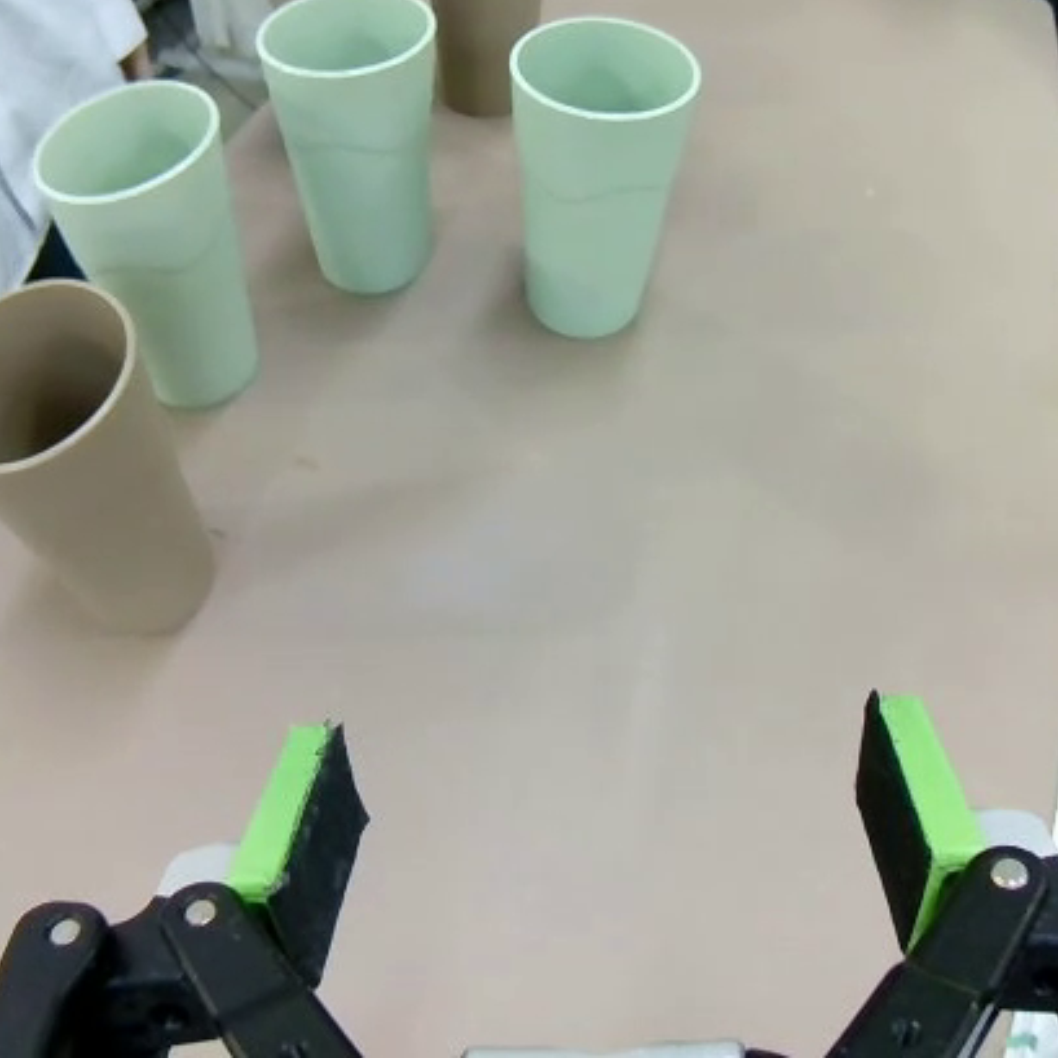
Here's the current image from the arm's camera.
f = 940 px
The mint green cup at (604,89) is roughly 2.8 inches across.
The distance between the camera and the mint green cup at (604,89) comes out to 18.3 inches.
